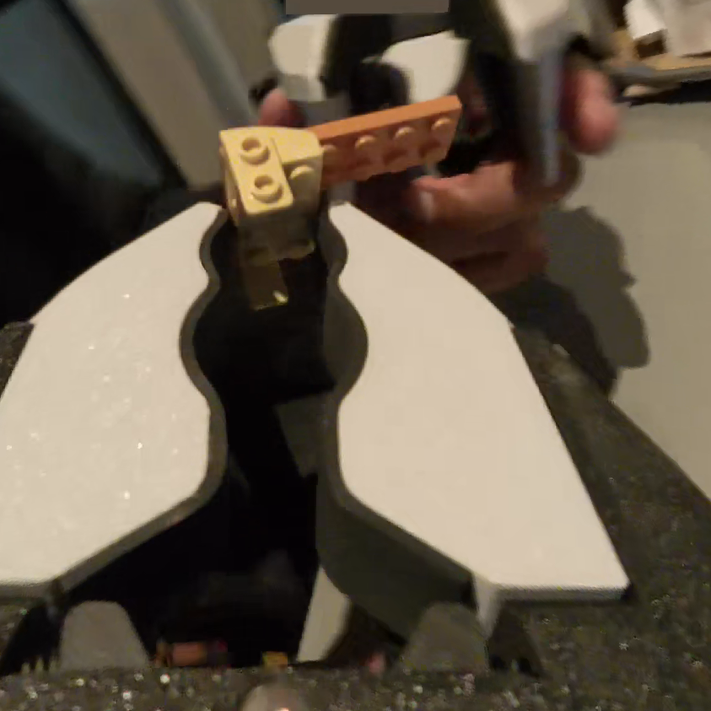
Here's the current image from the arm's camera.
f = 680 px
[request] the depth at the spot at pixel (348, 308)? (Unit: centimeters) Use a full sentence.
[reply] From the lens, the spot at pixel (348, 308) is about 9.9 cm away.
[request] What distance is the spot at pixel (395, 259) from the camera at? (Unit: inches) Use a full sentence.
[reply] Relative to the camera, the spot at pixel (395, 259) sits at a depth of 4.3 in.
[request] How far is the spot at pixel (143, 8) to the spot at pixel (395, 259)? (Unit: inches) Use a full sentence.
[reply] From the spot at pixel (143, 8) to the spot at pixel (395, 259) it is 129.8 in.
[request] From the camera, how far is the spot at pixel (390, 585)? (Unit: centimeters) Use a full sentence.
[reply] The z-distance from the camera to the spot at pixel (390, 585) is 7.6 cm.
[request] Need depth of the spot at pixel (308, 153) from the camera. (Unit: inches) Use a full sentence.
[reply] The spot at pixel (308, 153) sits 4.5 in from the camera.
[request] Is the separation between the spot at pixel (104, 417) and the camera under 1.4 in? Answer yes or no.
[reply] no
